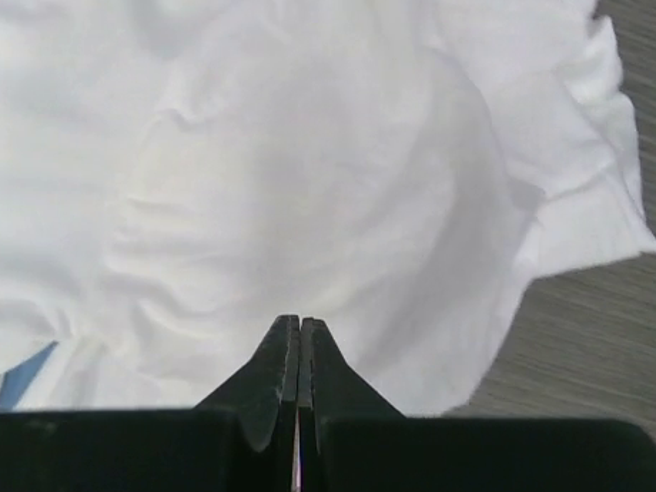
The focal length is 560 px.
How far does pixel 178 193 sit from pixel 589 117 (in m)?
0.151

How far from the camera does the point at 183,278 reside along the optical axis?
20.6 centimetres

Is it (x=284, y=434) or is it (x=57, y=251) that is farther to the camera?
(x=57, y=251)

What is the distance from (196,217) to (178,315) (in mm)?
38

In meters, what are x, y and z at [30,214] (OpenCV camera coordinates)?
(-0.106, -0.011, 0.196)

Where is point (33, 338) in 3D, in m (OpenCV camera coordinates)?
(-0.110, 0.035, 0.203)

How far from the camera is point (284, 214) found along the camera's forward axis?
0.204 metres

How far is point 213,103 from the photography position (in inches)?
7.40

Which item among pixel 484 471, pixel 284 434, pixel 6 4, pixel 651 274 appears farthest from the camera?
pixel 651 274

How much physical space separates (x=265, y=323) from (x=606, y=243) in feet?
0.417

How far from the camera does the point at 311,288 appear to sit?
0.201 meters

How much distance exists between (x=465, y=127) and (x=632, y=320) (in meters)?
0.115

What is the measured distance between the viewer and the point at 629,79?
0.219 m

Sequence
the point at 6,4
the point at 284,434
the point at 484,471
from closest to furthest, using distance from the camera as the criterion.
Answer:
the point at 484,471 < the point at 284,434 < the point at 6,4

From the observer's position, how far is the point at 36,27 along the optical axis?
0.187 meters

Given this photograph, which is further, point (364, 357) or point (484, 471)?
point (364, 357)

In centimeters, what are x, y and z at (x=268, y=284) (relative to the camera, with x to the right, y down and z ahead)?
(-2.2, 1.4, 20.8)

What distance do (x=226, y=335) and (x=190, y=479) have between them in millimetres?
183

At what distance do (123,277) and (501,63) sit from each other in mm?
155

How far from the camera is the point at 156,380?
0.696 ft

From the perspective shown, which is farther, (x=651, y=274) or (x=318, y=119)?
(x=651, y=274)

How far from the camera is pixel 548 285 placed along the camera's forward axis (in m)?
0.228

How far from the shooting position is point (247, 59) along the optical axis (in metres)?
0.186
